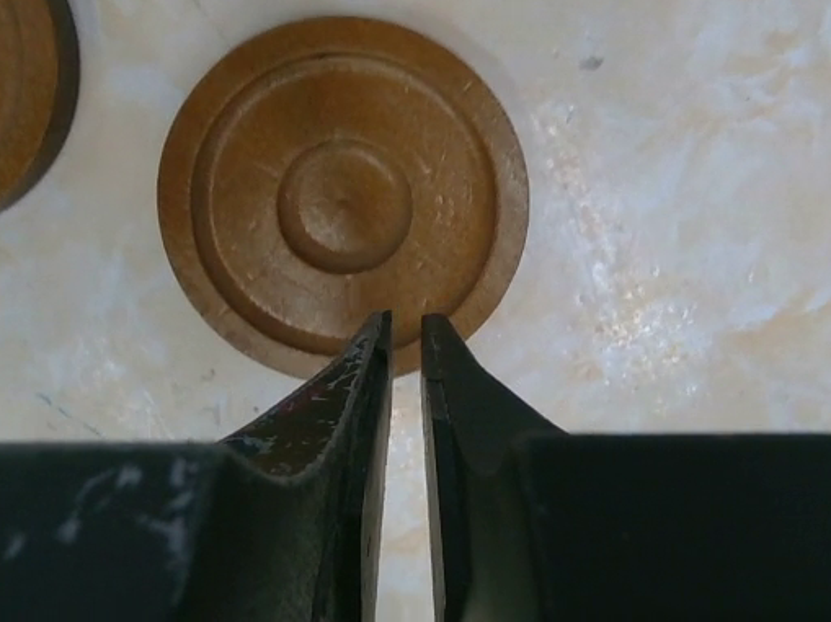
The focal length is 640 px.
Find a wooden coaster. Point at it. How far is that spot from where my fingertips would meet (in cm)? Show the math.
Where the fingertips would meet: pixel (406, 322), depth ≈ 14.9 cm
Wooden coaster: pixel (345, 180), depth ≈ 19.3 cm
Forward = object depth - fingertip depth = 19.3 - 14.9 = 4.4 cm
Right of the fingertips ≈ -2.0 cm
Down from the fingertips ≈ -3.7 cm
Distance = sqrt(forward^2 + right^2 + down^2) = sqrt(4.4^2 + (-2.0)^2 + (-3.7)^2) = 6.1 cm
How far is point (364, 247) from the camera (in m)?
0.196
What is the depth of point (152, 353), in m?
0.206
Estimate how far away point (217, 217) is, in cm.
19.1
